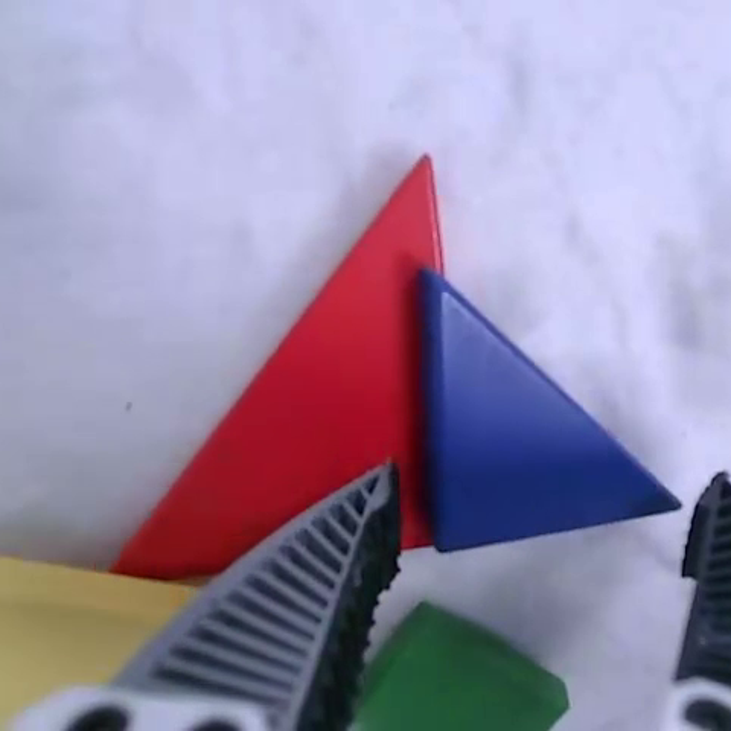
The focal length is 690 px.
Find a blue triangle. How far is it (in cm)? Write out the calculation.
Location: (513, 436)
Edges: (431, 515), (554, 385)
Span in the image = sqrt((554 - 431)^2 + (515 - 385)^2) = 179 px
Actual span ≈ 3.2 cm
Depth = focal length * actual span / span in the image = 690 * 3.2 / 179 = 12.3 cm
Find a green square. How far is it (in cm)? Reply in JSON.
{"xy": [462, 686], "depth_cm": 13.2}
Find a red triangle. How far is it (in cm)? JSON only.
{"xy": [314, 411], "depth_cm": 11.7}
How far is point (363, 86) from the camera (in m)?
0.103
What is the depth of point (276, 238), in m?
0.110
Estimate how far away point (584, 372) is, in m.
0.119
